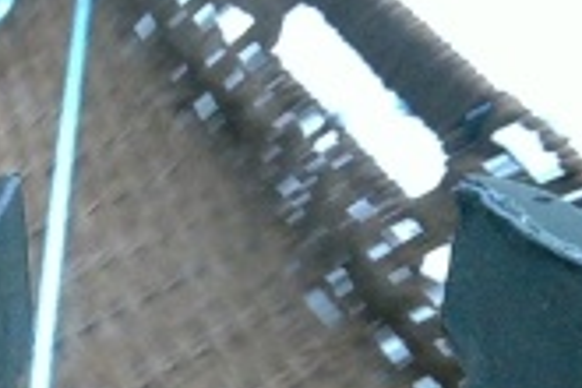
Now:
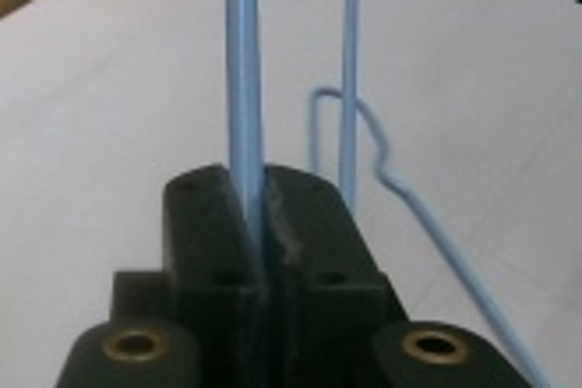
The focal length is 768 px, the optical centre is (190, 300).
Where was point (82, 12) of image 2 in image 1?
out of view
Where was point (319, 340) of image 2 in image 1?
on the gripper
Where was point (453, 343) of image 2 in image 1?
on the gripper
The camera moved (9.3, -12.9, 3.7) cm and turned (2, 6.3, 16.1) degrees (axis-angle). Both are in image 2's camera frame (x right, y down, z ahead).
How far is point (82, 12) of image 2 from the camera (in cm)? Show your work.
In image 1: out of view, so can't triangulate
Depth ~ 47.1 cm
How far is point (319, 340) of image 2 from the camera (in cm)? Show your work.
In image 1: it moves with the camera, so can't triangulate
Depth ~ 8.7 cm
